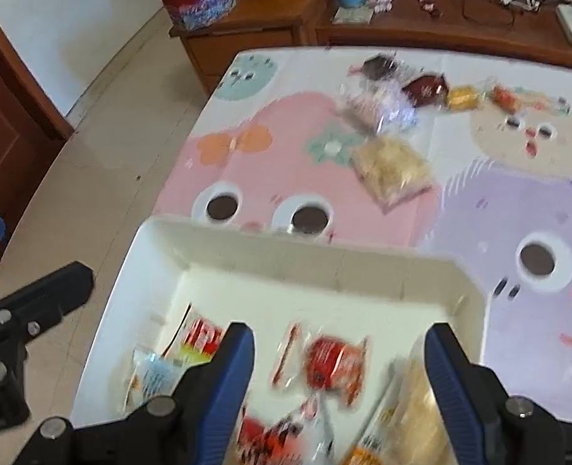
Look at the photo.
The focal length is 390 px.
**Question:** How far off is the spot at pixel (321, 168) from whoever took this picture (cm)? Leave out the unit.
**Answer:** 45.3

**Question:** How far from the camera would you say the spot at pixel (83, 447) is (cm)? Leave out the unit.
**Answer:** 7.2

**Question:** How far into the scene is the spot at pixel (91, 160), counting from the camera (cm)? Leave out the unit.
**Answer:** 172.2

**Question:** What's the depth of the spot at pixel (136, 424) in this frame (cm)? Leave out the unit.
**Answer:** 7.6

